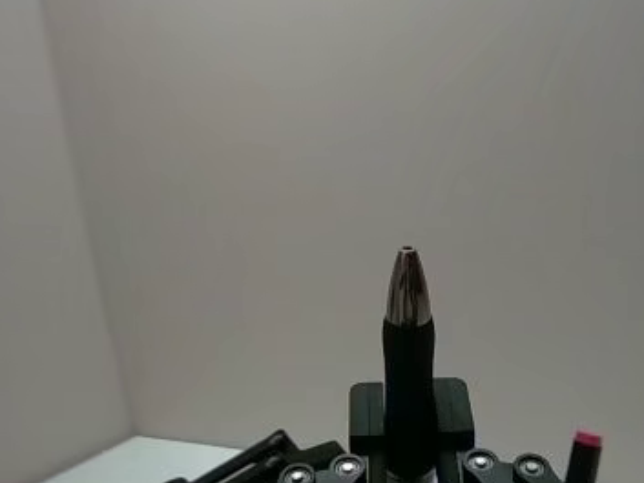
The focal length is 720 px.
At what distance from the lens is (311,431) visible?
0.786 meters

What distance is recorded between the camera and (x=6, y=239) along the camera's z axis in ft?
2.713

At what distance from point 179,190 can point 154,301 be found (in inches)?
6.34

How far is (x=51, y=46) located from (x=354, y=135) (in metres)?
0.444

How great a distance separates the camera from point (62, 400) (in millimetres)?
872

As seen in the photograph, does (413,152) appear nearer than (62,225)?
Yes

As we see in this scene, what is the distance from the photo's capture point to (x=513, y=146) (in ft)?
1.851

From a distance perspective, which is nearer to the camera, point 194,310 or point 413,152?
point 413,152

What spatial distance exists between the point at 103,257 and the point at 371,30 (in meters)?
0.493

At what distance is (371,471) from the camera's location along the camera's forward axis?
0.154 meters

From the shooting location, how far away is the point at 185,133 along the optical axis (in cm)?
79.3

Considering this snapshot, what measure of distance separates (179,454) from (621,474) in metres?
0.486

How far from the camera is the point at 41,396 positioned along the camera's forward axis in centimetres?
85.3

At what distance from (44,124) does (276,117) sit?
32.3cm

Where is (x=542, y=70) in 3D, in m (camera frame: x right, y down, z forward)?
(0.170, -0.132, 0.532)

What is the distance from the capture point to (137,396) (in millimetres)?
969

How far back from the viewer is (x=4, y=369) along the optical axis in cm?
82.2

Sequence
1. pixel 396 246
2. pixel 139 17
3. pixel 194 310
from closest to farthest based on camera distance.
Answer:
pixel 396 246 → pixel 139 17 → pixel 194 310

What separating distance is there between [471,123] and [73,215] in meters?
0.525

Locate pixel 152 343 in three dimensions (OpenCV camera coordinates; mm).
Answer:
(-209, 126, 931)

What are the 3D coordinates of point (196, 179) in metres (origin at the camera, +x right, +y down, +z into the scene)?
(-0.136, -0.069, 0.801)

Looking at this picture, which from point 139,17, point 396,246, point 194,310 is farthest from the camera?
point 194,310

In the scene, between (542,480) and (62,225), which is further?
(62,225)
